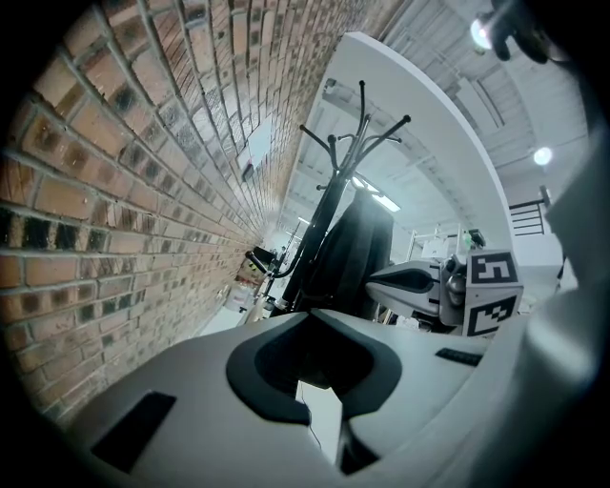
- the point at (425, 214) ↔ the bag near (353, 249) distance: 307.4 cm
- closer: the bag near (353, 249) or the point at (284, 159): the bag near (353, 249)
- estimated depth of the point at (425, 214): 229.6 cm
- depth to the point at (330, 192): 37.6 cm
